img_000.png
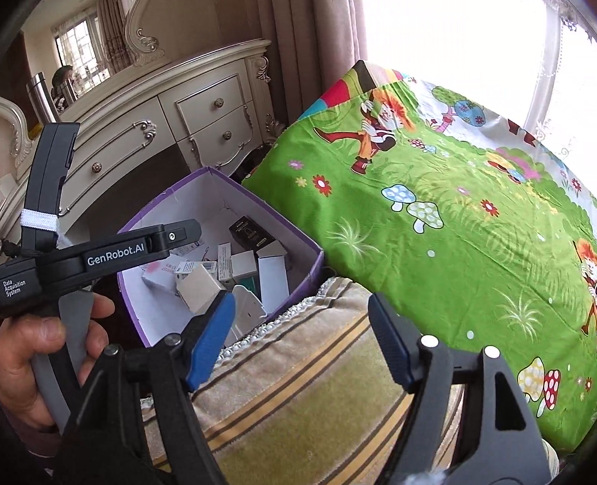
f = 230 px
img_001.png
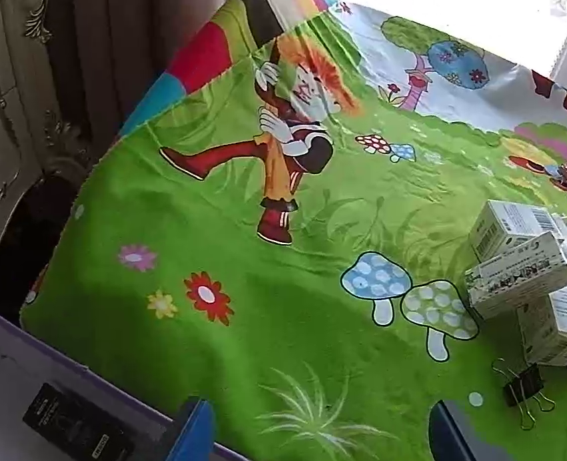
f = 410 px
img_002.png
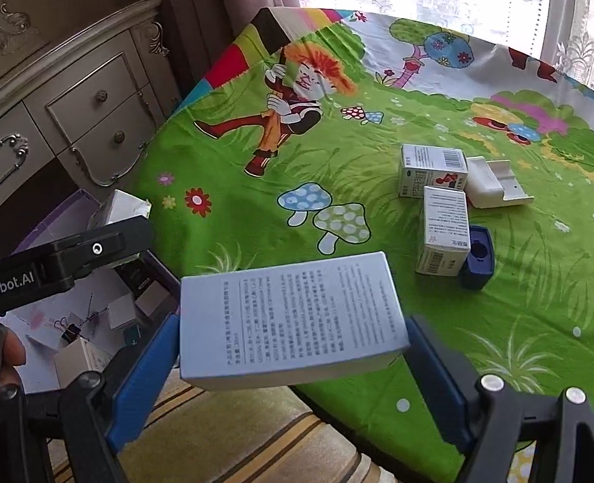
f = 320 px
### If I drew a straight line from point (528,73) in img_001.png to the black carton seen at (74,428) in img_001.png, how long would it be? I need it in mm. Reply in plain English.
Just about 715 millimetres.

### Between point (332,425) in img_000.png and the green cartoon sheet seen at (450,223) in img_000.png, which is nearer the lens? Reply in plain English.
That would be point (332,425) in img_000.png.

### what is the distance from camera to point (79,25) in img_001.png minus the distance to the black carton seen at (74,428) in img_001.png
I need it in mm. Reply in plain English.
Estimated 251 millimetres.

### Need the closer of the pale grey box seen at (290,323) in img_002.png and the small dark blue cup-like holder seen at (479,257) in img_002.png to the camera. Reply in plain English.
the pale grey box

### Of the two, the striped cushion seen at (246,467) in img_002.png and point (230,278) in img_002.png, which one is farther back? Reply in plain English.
The striped cushion seen at (246,467) in img_002.png is deeper.

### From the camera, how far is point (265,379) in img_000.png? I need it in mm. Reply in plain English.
About 132 millimetres.

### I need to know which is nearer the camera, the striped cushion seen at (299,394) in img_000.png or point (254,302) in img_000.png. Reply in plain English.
the striped cushion seen at (299,394) in img_000.png

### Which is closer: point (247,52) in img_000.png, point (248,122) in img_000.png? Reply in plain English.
It's point (247,52) in img_000.png.

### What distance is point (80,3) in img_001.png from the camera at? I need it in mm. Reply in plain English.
Estimated at 475 millimetres.

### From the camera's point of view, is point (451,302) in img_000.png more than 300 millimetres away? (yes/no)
no

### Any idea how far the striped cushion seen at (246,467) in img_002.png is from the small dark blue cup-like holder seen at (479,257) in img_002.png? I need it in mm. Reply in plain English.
Estimated: 230 millimetres.

